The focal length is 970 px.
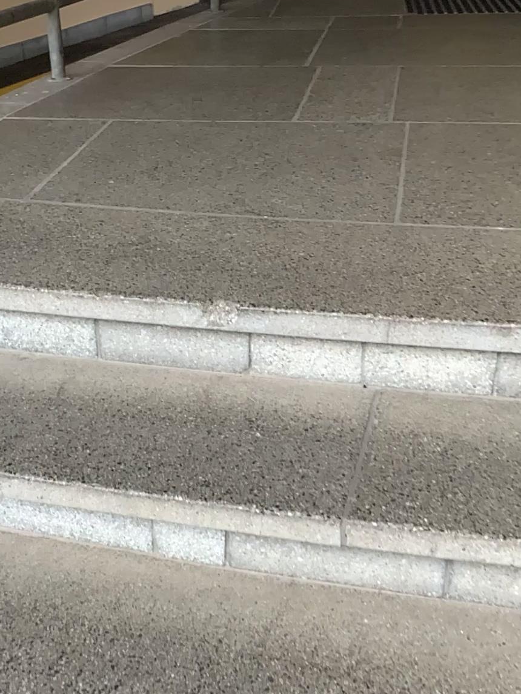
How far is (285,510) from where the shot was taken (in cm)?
130

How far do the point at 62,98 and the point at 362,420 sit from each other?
5.68 ft

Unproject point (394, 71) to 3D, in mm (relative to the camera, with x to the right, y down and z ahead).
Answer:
(410, -849, 3056)

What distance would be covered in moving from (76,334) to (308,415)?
1.47 ft

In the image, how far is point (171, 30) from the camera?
3820mm

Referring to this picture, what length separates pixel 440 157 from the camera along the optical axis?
2214 millimetres

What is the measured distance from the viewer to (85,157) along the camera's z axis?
226 centimetres

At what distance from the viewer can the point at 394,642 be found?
49.7 inches

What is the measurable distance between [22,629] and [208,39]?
111 inches

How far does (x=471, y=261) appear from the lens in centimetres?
166

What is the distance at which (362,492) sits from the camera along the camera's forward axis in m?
1.32

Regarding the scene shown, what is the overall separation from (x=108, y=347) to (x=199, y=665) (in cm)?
62

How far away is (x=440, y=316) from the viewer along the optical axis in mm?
1472

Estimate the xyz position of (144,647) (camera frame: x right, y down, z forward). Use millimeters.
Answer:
(-152, 395, 1246)

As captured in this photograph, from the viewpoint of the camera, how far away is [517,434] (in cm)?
144

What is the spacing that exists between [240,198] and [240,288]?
447 millimetres

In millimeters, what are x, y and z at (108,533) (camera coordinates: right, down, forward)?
(-226, 278, 1414)
